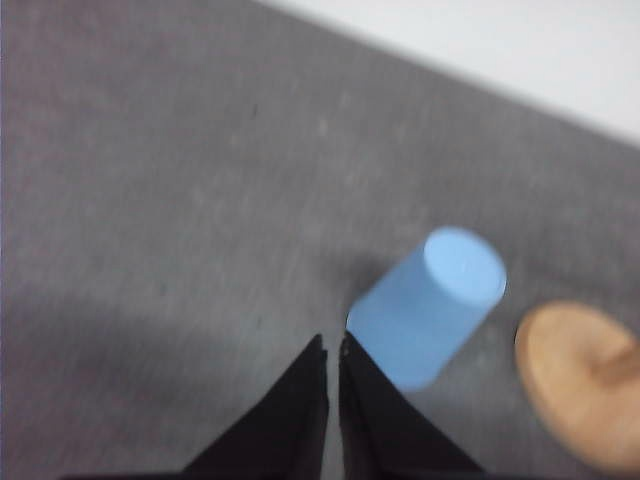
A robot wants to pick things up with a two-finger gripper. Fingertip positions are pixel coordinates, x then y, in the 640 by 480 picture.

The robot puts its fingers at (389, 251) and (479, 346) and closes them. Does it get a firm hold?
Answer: Yes

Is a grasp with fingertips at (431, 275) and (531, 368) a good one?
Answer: No

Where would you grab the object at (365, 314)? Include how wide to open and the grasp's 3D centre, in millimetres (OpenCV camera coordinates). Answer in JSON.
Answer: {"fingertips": [[388, 254], [487, 340]], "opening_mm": 86, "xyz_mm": [69, 38, 307]}

